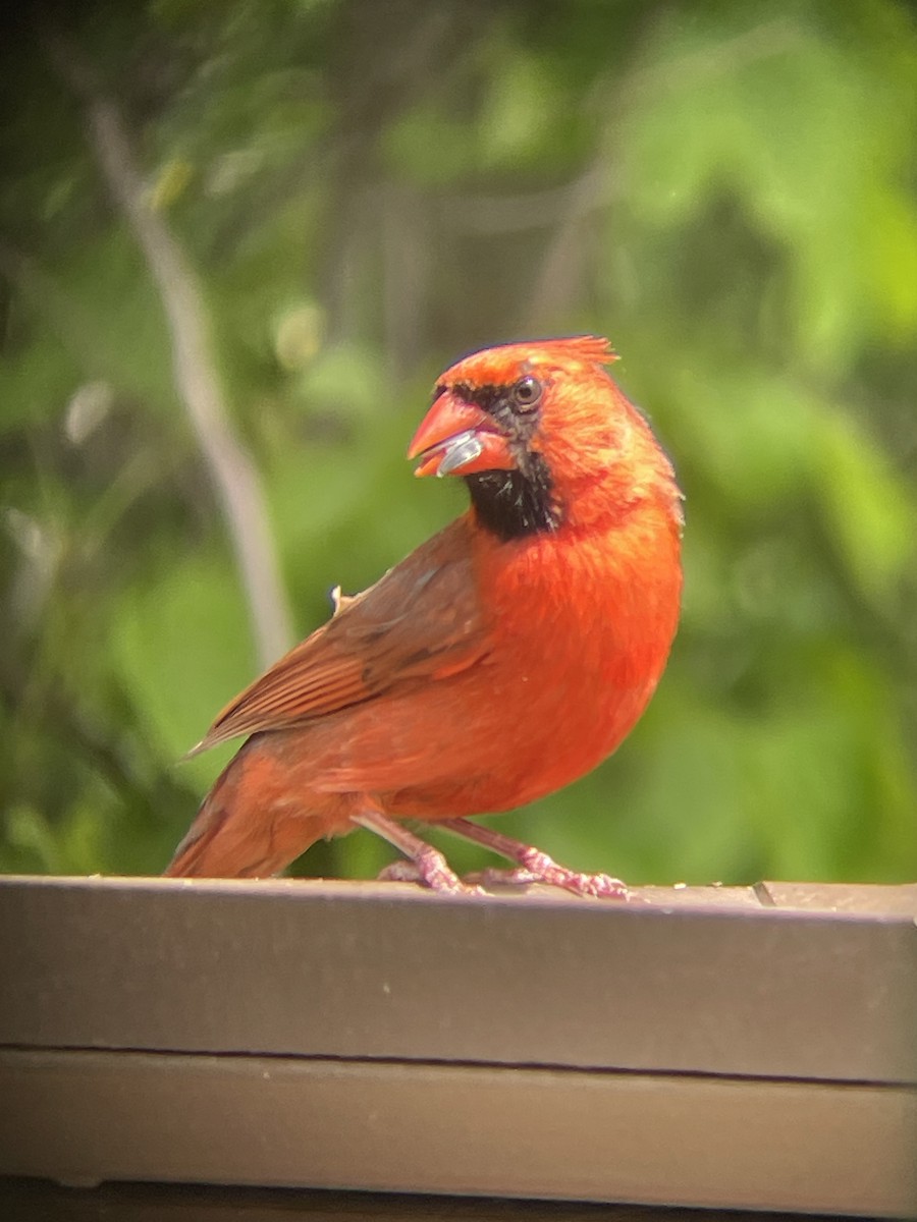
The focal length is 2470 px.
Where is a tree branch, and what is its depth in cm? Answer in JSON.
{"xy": [187, 355], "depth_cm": 97.8}
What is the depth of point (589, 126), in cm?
99.6
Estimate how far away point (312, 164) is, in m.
1.017
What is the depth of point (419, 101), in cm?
101.1
